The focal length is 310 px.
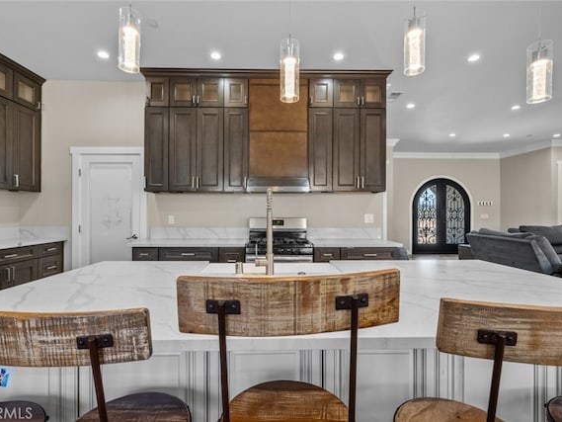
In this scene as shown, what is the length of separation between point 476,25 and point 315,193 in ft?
7.50

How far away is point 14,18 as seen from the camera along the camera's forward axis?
8.88 ft

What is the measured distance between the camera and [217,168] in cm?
370

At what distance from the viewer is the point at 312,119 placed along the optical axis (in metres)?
3.71

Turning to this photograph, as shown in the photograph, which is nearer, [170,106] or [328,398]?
[328,398]

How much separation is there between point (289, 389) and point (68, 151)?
4.19m

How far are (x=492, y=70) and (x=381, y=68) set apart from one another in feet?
4.13

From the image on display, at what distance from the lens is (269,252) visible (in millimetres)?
1648

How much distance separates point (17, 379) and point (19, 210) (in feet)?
12.1

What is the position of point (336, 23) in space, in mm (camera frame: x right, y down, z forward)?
(485, -1644, 2749)

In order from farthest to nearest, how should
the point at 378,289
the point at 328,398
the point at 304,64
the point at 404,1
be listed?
1. the point at 304,64
2. the point at 404,1
3. the point at 328,398
4. the point at 378,289

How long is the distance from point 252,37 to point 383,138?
186 cm

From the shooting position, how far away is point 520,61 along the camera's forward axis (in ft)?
11.1

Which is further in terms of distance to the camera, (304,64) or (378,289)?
(304,64)

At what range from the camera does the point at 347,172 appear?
3.75 m

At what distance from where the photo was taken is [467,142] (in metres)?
7.23

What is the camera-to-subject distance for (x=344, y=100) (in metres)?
3.74

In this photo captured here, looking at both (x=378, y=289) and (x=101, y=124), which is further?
(x=101, y=124)

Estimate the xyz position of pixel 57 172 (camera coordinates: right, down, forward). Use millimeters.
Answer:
(-2807, -485, 3954)

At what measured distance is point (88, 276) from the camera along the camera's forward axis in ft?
5.37

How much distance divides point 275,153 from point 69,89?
8.95 feet

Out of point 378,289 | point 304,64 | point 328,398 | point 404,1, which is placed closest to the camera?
point 378,289

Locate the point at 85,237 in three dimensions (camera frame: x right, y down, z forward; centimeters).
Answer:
(-243, 33, 390)
